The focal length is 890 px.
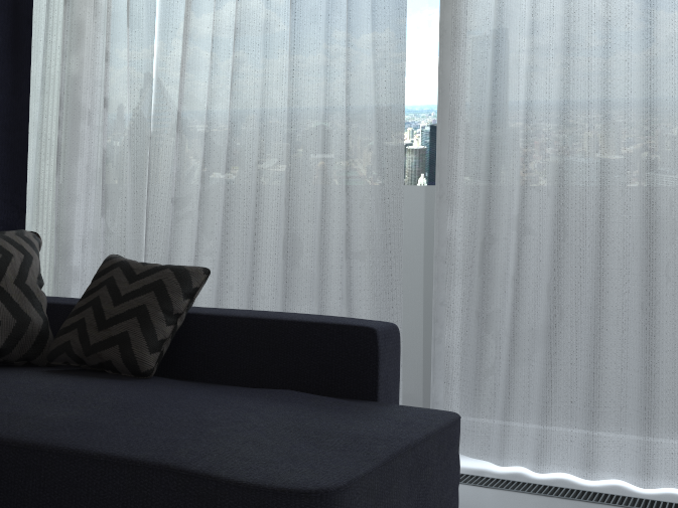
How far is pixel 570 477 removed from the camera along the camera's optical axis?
2898 millimetres

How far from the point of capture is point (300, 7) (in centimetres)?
329

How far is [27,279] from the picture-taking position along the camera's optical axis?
2887 mm

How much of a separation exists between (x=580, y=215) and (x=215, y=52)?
1.57m

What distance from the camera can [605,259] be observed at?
2794 mm

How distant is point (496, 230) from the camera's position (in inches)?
115

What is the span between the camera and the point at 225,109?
3.51 meters

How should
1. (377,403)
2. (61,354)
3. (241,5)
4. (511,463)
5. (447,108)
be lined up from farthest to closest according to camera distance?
(241,5)
(447,108)
(511,463)
(61,354)
(377,403)

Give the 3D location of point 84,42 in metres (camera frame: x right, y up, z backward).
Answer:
(-1.10, 0.91, -3.80)

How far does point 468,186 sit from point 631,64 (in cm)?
66

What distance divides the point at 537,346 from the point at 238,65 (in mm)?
1536

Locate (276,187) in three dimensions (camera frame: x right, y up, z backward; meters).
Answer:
(-0.24, 0.26, -3.41)

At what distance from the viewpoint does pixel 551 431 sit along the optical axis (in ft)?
9.43

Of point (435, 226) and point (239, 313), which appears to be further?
point (435, 226)

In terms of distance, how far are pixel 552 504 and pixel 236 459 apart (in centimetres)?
118

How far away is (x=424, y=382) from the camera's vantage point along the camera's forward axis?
324 cm

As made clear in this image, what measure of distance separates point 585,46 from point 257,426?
5.42ft

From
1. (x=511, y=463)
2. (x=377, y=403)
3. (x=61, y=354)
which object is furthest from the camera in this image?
(x=511, y=463)

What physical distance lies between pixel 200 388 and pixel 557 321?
114cm

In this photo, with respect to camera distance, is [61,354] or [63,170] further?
[63,170]

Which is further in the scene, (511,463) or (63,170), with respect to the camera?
(63,170)

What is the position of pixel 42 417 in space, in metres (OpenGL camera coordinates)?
(-0.66, -0.36, -2.06)

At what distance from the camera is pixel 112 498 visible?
1822 millimetres
